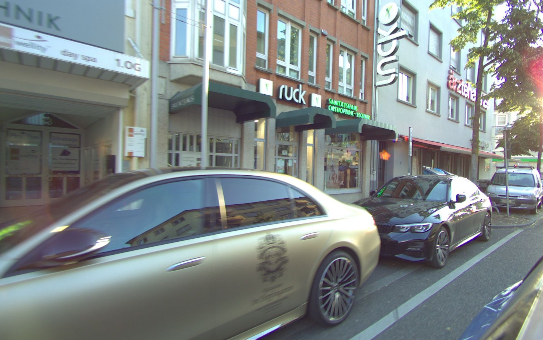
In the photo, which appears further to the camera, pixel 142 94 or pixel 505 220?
pixel 505 220

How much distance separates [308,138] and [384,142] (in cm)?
532

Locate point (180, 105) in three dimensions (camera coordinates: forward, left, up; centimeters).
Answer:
(572, 177, 120)

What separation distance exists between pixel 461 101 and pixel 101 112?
68.8ft

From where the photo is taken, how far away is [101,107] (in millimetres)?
5584

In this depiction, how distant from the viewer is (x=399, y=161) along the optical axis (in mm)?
13265

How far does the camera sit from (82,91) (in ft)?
15.8

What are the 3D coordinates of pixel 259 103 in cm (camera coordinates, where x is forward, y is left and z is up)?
(650, 20, 141)

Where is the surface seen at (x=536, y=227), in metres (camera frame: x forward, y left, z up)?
(7.87, -7.54, -1.64)

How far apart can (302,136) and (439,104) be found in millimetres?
12081

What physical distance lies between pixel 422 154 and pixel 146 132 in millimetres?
14706

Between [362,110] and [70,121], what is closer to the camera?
[70,121]

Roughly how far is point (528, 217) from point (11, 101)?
14350 millimetres

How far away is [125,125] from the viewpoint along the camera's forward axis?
18.6ft

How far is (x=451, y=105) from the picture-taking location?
59.0ft

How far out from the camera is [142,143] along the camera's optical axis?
5782mm

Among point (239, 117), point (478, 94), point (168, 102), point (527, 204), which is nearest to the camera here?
point (168, 102)

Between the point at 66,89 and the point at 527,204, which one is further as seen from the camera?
the point at 527,204

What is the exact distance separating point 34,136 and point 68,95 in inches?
230

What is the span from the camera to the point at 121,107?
18.4 ft

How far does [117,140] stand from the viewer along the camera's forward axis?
5699 millimetres

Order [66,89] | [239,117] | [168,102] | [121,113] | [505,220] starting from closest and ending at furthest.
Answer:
[66,89] < [121,113] < [168,102] < [239,117] < [505,220]

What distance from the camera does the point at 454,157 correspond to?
61.7 ft
